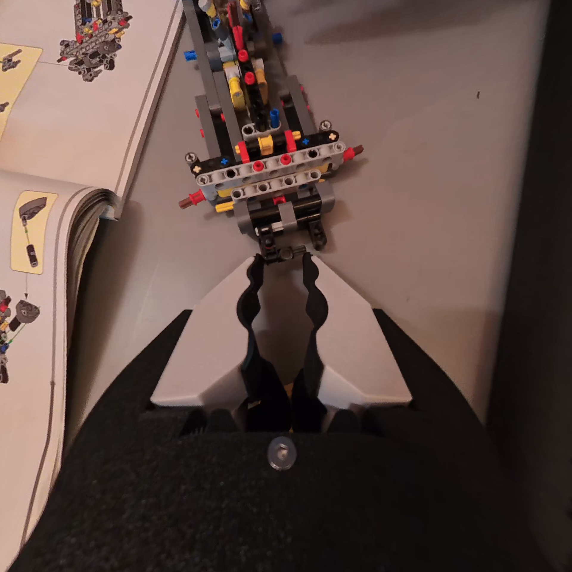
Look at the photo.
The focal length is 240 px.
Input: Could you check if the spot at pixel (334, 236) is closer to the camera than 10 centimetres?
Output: No.
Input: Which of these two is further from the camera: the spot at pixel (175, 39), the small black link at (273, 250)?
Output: The spot at pixel (175, 39).
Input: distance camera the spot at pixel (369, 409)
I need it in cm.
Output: 6.3 centimetres.
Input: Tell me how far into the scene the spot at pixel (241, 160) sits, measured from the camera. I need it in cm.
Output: 14.4 centimetres.
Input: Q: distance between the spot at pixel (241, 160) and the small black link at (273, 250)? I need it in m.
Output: 0.061 metres.
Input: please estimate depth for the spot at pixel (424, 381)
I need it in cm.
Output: 6.8 centimetres.
